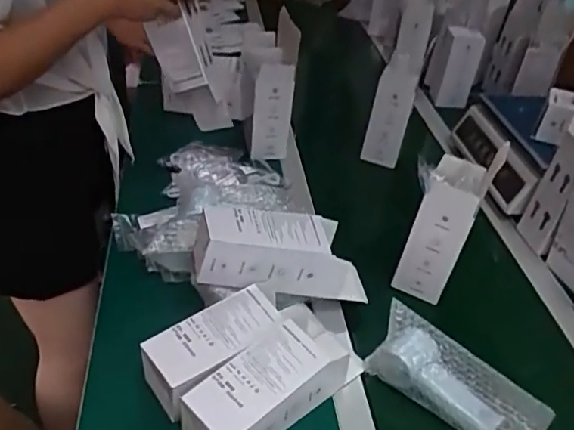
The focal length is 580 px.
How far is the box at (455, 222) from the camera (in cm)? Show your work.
Endpoints: (507, 142), (430, 303)
Physical size ≈ 24.9 cm
Size in the image = √((507 − 430)² + (303 − 142)²) = 178 px
Depth = focal length × physical size / size in the image = 580 × 24.9 / 178 = 81.1 cm
